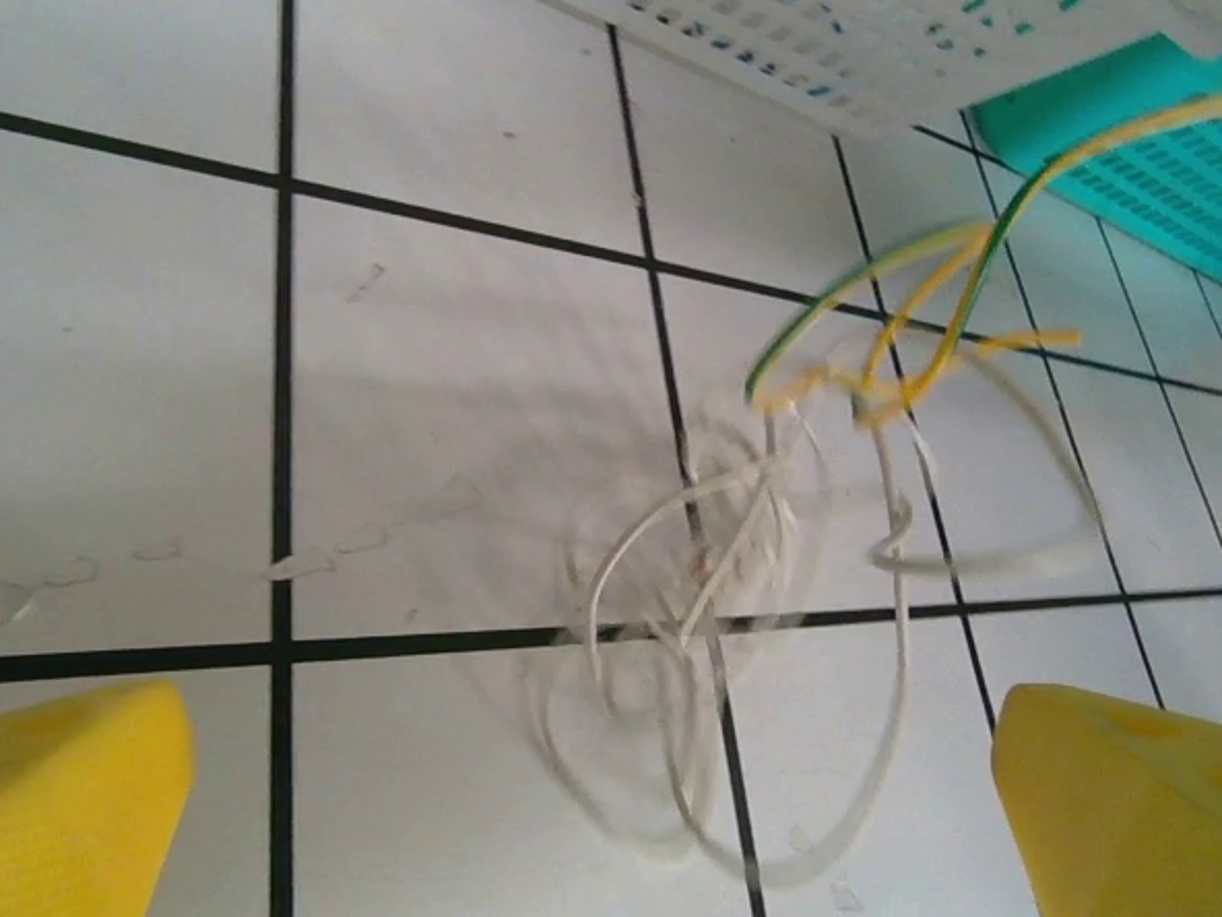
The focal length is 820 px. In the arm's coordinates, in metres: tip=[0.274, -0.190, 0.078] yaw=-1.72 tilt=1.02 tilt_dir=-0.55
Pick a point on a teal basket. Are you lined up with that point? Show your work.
Teal basket: pixel (1171, 188)
Spot straight below the gripper: (380, 755)
Error right in the image: about 0.331 m
Error up in the image: about 0.248 m
Image right, in the arm's axes = (cos(yaw), sin(yaw)) = (cos(-1.72), sin(-1.72)) = (-0.149, -0.989)
Image up, in the arm's axes = (-sin(yaw), cos(yaw)) = (0.989, -0.149)
Move = error right * image right + error up * image up = 0.331 * (-0.149, -0.989) + 0.248 * (0.989, -0.149) = (0.196, -0.364) m
Target = tip + move = (0.274, -0.190) + (0.196, -0.364) = (0.470, -0.554) m
Distance to move = sqrt(0.196^2 + (-0.364)^2) = 0.413 m
Lined up (within 0.02 m)? 0.413 >= 0.02, so no
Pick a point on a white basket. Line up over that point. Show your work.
White basket: pixel (863, 27)
Spot straight below the gripper: (380, 755)
Error right in the image: about 0.104 m
Error up in the image: about 0.197 m
Image right, in the arm's axes = (cos(yaw), sin(yaw)) = (cos(-1.72), sin(-1.72)) = (-0.149, -0.989)
Image up, in the arm's axes = (-sin(yaw), cos(yaw)) = (0.989, -0.149)
Move = error right * image right + error up * image up = 0.104 * (-0.149, -0.989) + 0.197 * (0.989, -0.149) = (0.179, -0.132) m
Target = tip + move = (0.274, -0.190) + (0.179, -0.132) = (0.453, -0.322) m
Distance to move = sqrt(0.179^2 + (-0.132)^2) = 0.222 m
Lined up before moving (within 0.02 m)? 0.222 >= 0.02, so no
